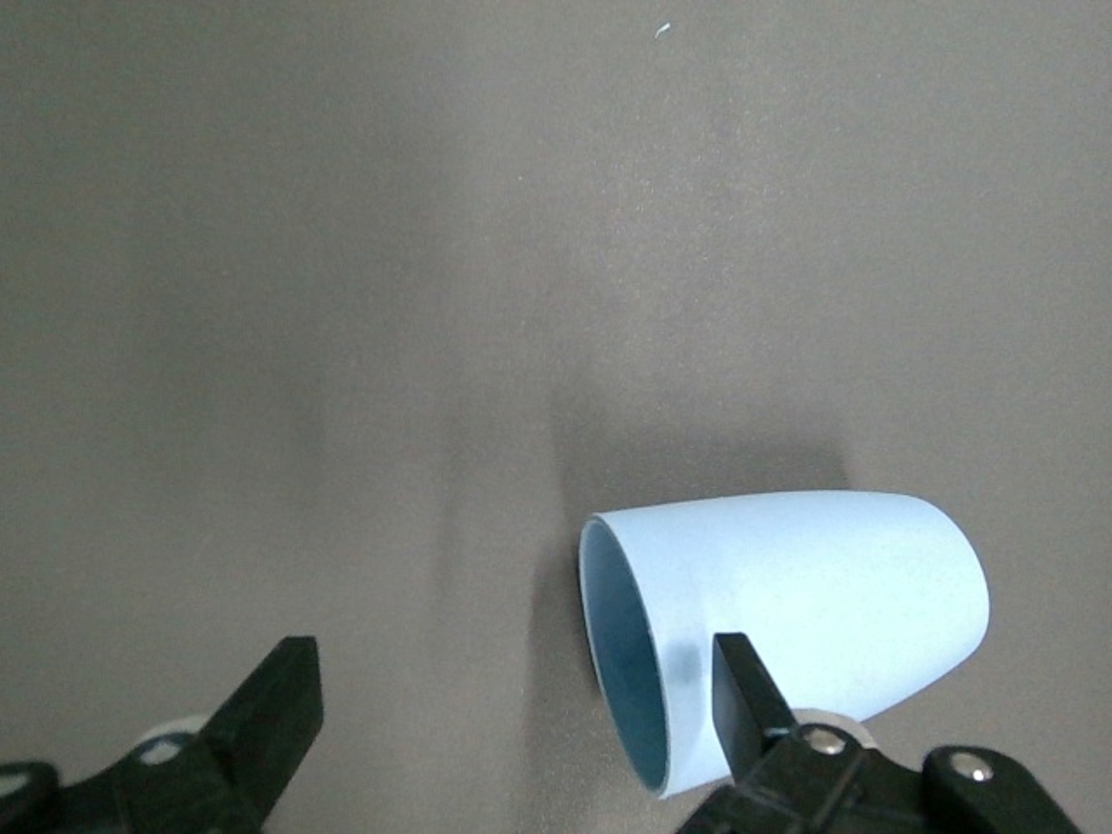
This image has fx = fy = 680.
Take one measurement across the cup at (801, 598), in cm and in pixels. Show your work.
True size ≈ 12.0 cm
Edge pixels: (594, 668), (968, 543)
Apparent size = √((968 - 594)² + (668 - 543)²) = 394 px
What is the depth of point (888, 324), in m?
0.261
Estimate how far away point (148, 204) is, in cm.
23.5
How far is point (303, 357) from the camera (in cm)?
23.5
